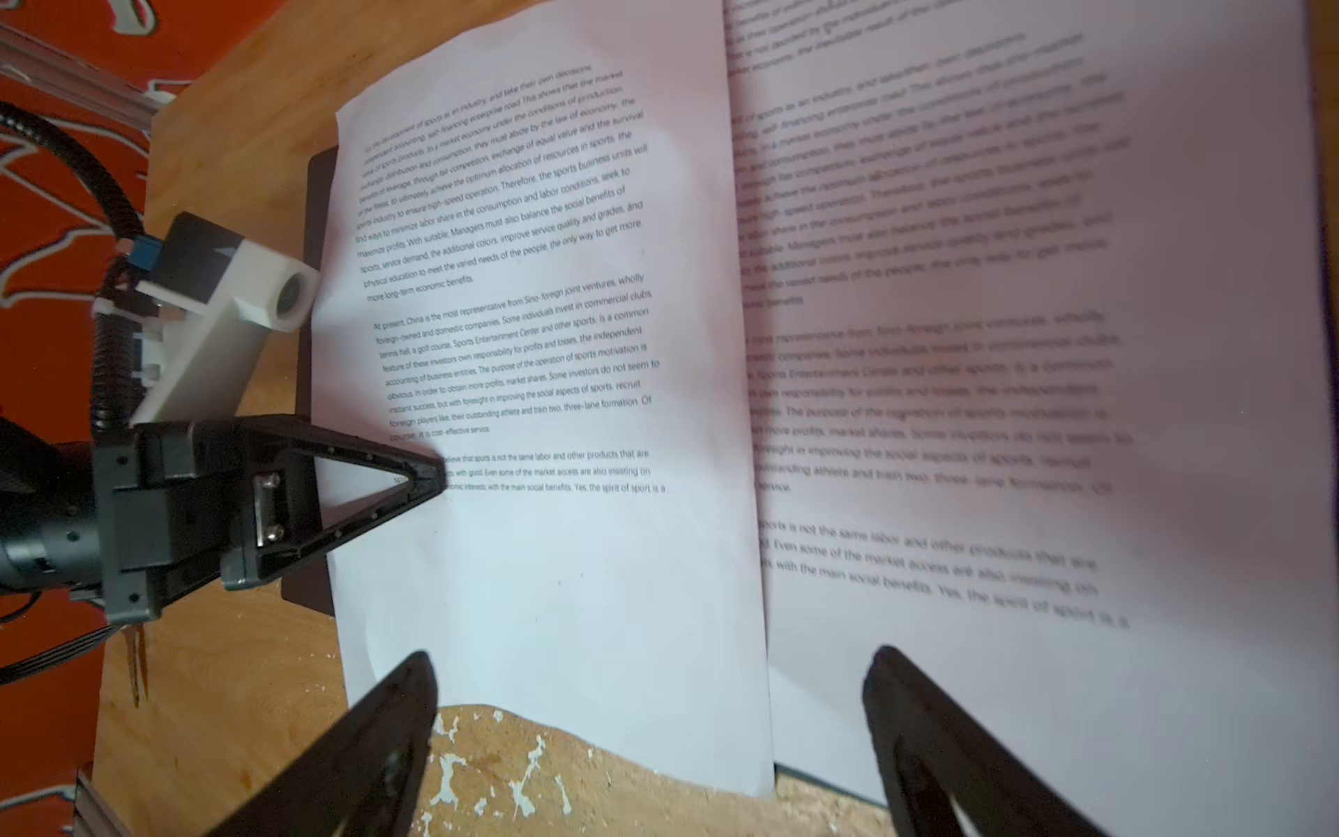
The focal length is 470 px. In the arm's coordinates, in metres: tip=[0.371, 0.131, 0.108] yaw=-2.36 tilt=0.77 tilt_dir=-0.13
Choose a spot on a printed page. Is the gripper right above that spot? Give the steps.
Printed page: at (527, 323)
Going straight down, the gripper lands at: (770, 579)
Gap right in the picture: about -0.104 m
Gap up in the picture: about 0.098 m
Picture right, in the arm's axes = (cos(yaw), sin(yaw)) = (cos(-2.36), sin(-2.36)) = (-0.710, -0.704)
Picture up, in the arm's axes = (-sin(yaw), cos(yaw)) = (0.704, -0.710)
Move = gap right * picture right + gap up * picture up = -0.104 * (-0.710, -0.704) + 0.098 * (0.704, -0.710) = (0.143, 0.004) m
Target = tip + move = (0.371, 0.131) + (0.143, 0.004) = (0.514, 0.135) m
Distance to move = sqrt(0.143^2 + 0.004^2) = 0.143 m
Lined up (within 0.02 m)? 0.143 >= 0.02, so no
